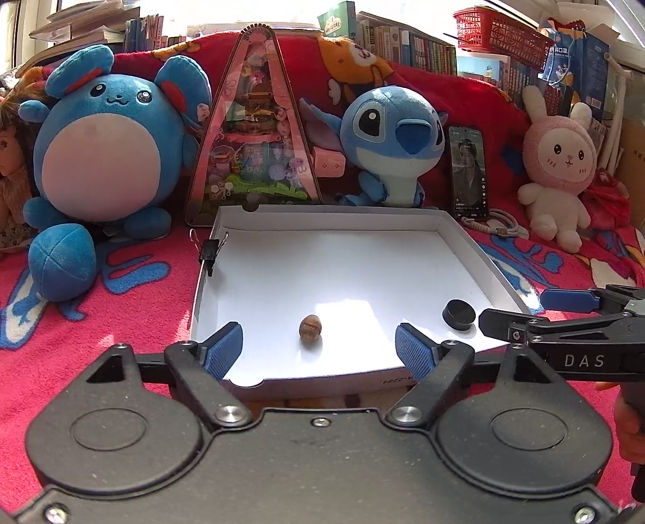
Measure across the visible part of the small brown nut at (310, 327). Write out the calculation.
Actual span: about 2.2 cm
Opposite edges: (310, 315), (310, 342)
Span in the image = 342 - 315 = 27 px
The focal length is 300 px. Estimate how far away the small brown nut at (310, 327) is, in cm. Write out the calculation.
Distance from the camera = focal length * actual span / span in the image = 300 * 2.2 / 27 = 24.4 cm
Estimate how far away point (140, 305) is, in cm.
23.5
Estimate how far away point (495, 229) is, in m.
0.425
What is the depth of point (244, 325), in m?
0.237
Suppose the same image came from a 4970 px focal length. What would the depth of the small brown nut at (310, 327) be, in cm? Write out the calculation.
Distance from the camera = focal length * actual span / span in the image = 4970 * 2.2 / 27 = 405.0 cm
